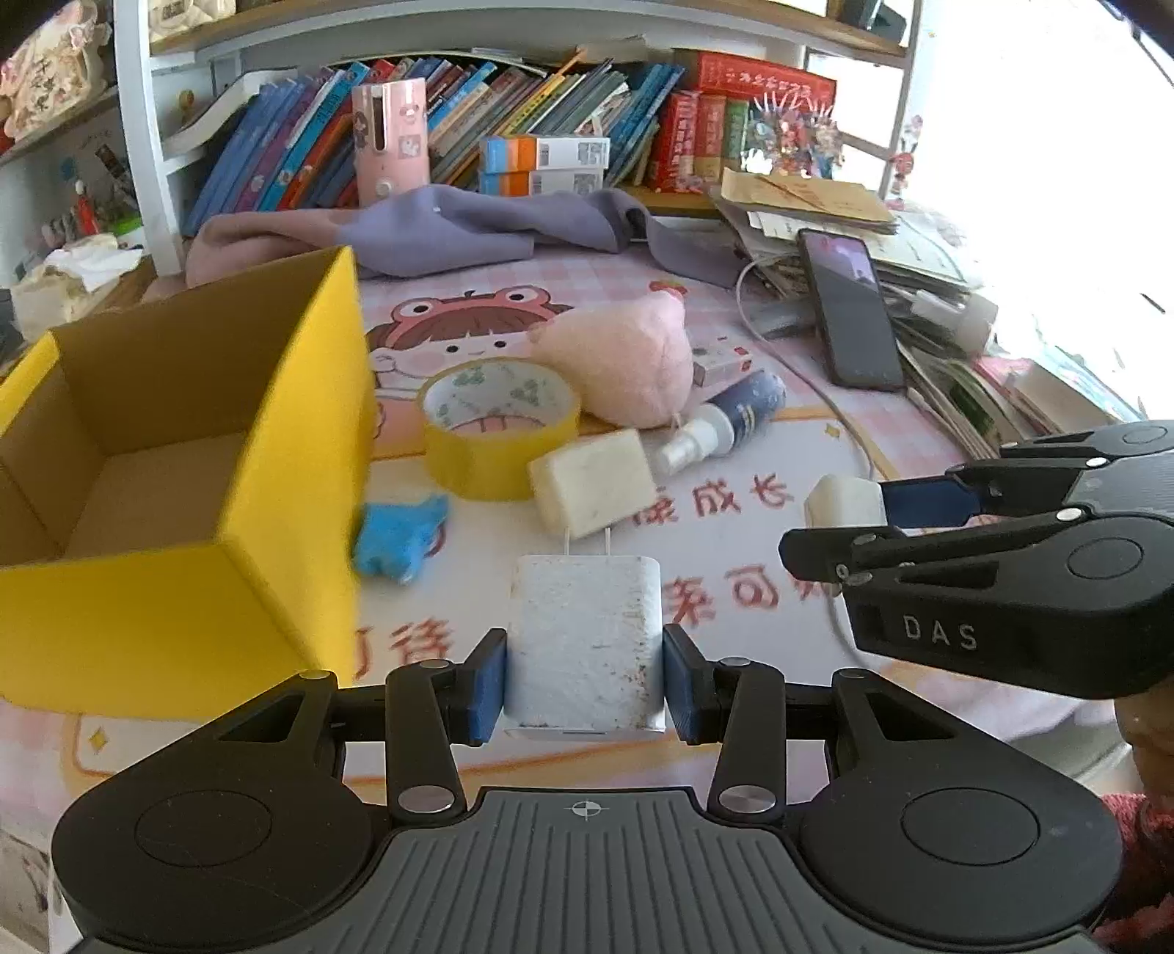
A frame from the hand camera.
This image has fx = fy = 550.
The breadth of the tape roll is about 3.1 inches.
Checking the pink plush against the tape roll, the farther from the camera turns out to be the tape roll.
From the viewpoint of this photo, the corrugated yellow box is 12.0 inches away.
